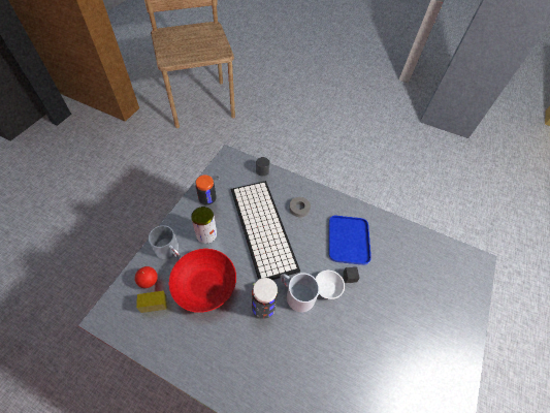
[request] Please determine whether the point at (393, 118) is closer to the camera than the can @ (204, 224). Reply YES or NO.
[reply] NO
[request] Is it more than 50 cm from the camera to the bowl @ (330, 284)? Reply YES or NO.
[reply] YES
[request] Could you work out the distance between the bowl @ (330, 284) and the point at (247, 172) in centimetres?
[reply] 50.0 cm
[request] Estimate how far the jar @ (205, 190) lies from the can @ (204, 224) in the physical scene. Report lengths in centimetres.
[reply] 15.1 cm
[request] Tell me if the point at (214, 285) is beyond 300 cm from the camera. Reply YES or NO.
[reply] NO
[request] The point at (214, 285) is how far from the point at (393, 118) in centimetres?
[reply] 193.0 cm
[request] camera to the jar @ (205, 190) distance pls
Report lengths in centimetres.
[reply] 112.0 cm
